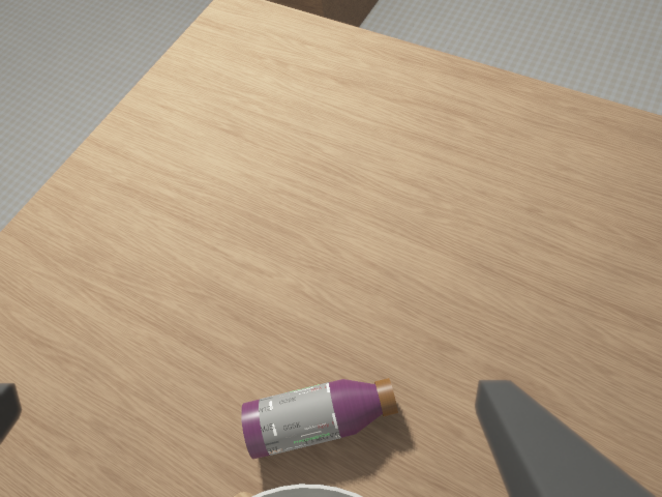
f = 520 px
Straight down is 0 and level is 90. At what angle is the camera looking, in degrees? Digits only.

29

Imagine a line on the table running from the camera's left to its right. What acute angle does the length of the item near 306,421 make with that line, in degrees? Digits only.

12

